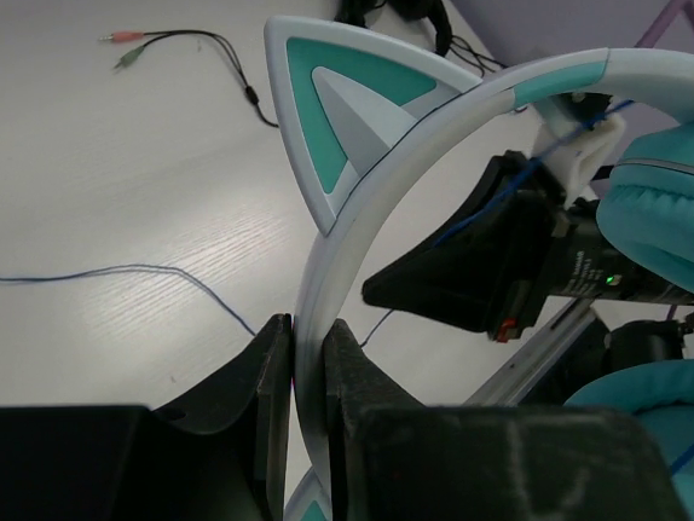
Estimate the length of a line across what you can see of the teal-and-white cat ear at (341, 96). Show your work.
Actual span ≈ 4.0 cm
Endpoints: (268, 23), (392, 147)
Span in pixels = √((392 - 268)² + (147 - 23)²) = 175 px
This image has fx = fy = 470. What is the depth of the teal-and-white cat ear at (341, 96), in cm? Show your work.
Distance = focal length × actual span / span in pixels = 470 × 4.0 / 175 = 10.7 cm
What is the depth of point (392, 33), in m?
0.682
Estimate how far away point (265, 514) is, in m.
0.087
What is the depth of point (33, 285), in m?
0.398
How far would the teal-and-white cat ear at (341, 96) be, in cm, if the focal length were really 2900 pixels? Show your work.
Distance = focal length × actual span / span in pixels = 2900 × 4.0 / 175 = 66.3 cm
